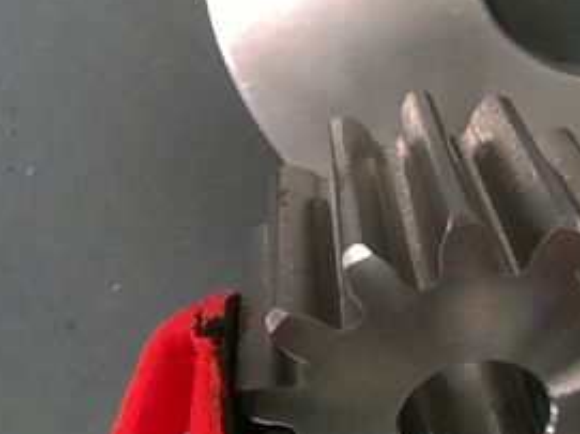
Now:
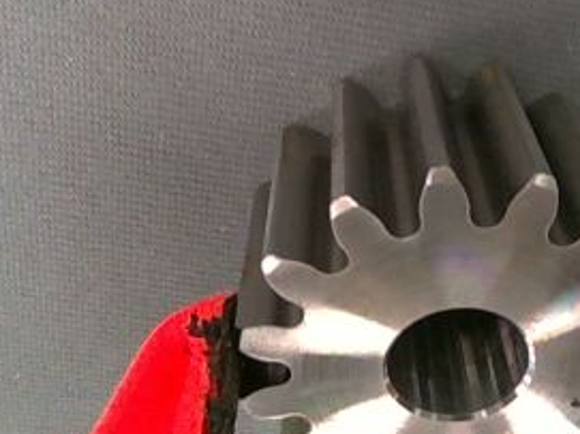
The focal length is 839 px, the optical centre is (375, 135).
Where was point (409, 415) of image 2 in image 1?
moved
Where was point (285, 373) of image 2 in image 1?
on the gripper
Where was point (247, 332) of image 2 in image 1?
on the gripper
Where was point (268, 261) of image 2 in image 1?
on the gripper
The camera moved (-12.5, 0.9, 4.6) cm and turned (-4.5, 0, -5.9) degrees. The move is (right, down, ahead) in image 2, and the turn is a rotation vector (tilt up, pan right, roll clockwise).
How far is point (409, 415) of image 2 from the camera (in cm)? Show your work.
Match in image 1: it moved, so can't triangulate
Depth by eye ~ 9.0 cm
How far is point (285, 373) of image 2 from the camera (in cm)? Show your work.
Match in image 1: it moves with the camera, so can't triangulate
Depth by eye ~ 8.9 cm
